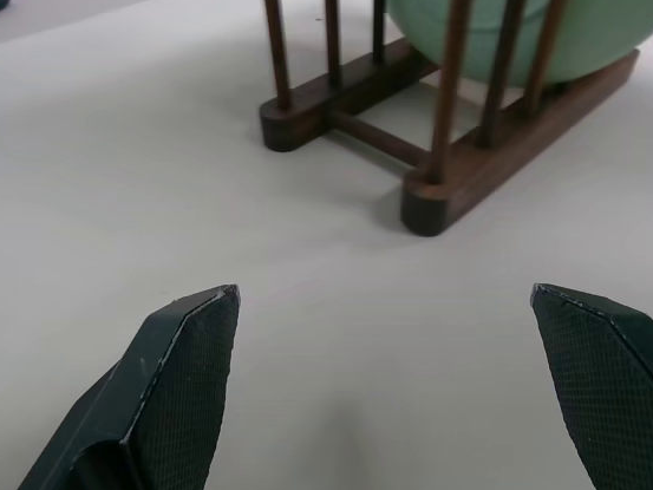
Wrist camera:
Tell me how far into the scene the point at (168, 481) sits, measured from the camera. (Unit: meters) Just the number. 0.065
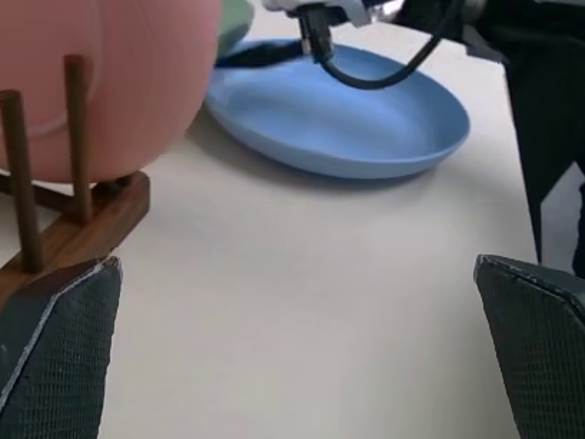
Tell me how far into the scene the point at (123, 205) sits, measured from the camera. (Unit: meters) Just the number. 0.292
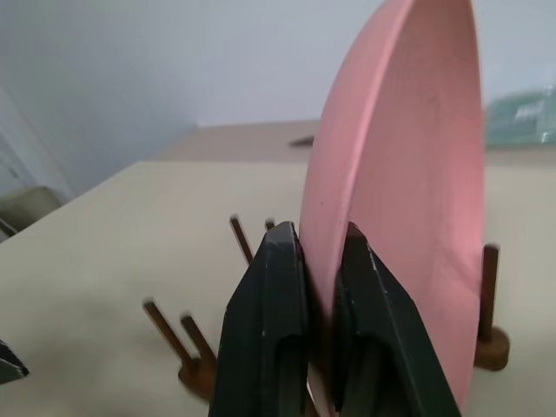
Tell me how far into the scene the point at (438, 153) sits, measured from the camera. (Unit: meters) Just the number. 0.185
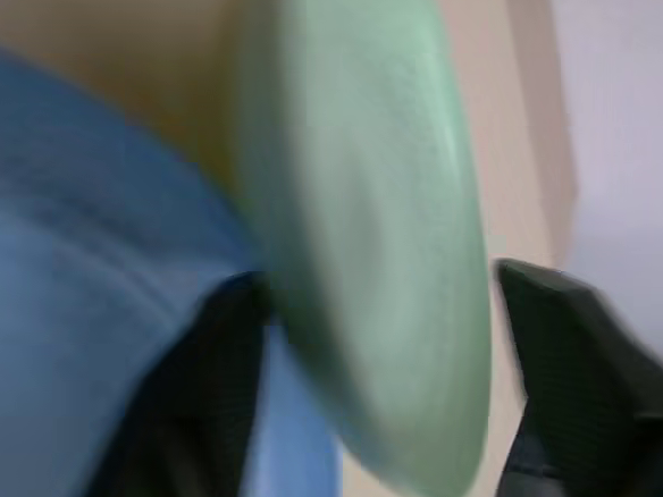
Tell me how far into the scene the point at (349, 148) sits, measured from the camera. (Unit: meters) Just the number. 0.167
